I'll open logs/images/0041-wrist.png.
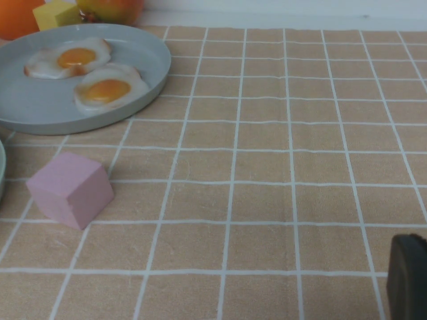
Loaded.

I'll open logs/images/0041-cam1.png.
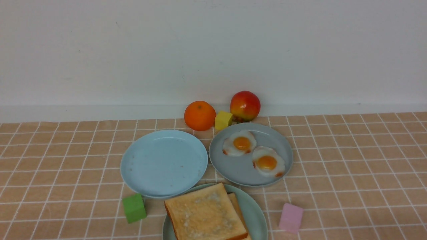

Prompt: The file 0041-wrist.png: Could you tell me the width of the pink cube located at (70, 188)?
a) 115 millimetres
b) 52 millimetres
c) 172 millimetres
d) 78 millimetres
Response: b) 52 millimetres

